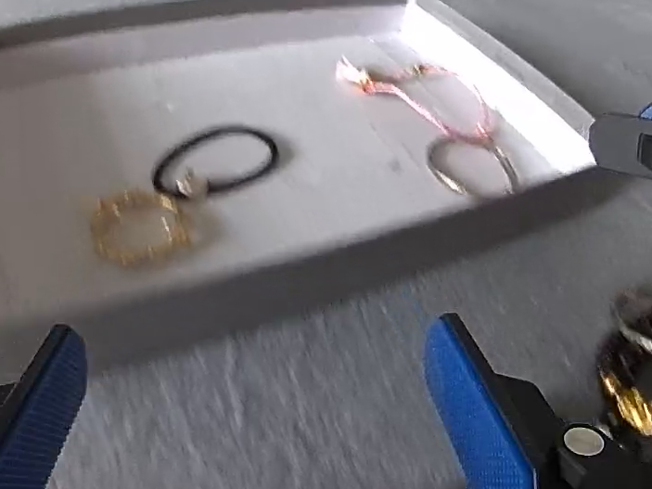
- Which is closer to where the photo was taken from, the round gold hair clip at (136, 201) or the tray at (64, 113)?
- The round gold hair clip
- open gripper how much for the round gold hair clip at (136, 201) in mm?
- Approx. 37mm
